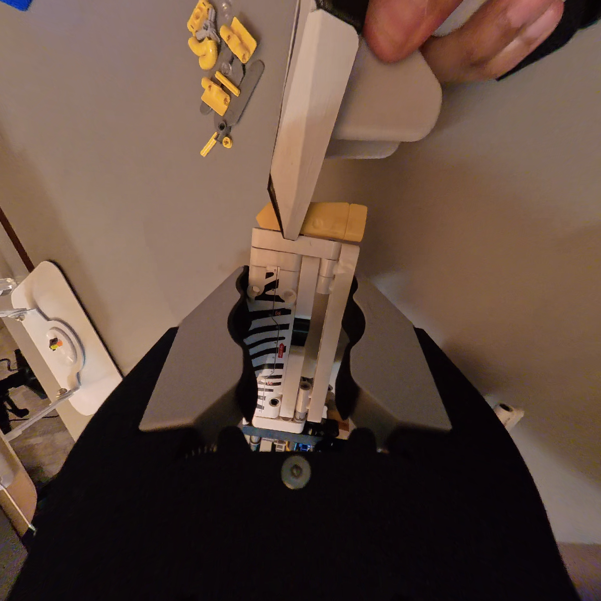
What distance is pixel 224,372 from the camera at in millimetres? 76
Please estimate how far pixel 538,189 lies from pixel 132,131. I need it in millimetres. 329
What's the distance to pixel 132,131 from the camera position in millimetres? 240
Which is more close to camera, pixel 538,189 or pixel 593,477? pixel 538,189
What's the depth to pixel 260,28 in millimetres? 179
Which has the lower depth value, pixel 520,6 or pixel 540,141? pixel 520,6
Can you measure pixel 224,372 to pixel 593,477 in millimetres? 279
